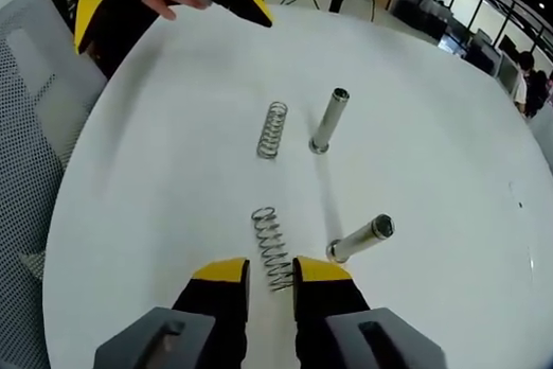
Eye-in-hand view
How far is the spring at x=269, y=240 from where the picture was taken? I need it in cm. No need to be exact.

13 cm

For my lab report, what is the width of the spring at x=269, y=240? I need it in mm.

16 mm

